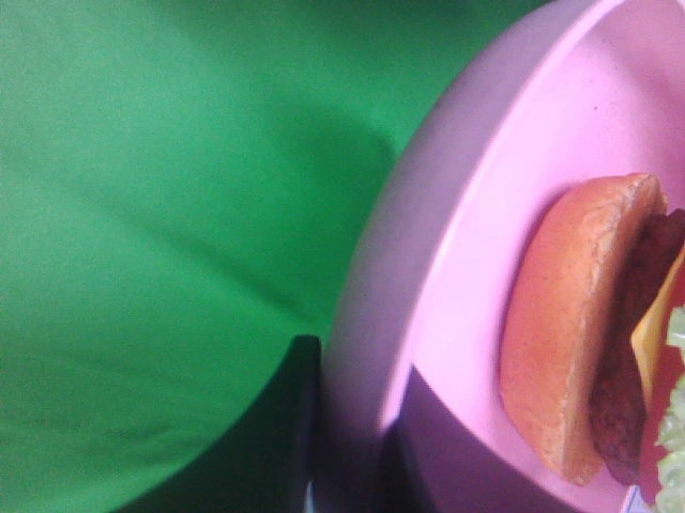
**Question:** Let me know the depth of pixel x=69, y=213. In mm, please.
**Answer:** About 190mm from the camera.

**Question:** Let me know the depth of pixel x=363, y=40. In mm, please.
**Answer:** About 264mm from the camera.

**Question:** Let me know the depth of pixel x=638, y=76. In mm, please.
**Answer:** About 157mm from the camera.

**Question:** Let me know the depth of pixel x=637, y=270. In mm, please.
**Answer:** About 167mm from the camera.

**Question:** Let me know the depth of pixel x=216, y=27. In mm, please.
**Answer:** About 209mm from the camera.

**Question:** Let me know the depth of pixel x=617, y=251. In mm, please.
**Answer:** About 163mm from the camera.

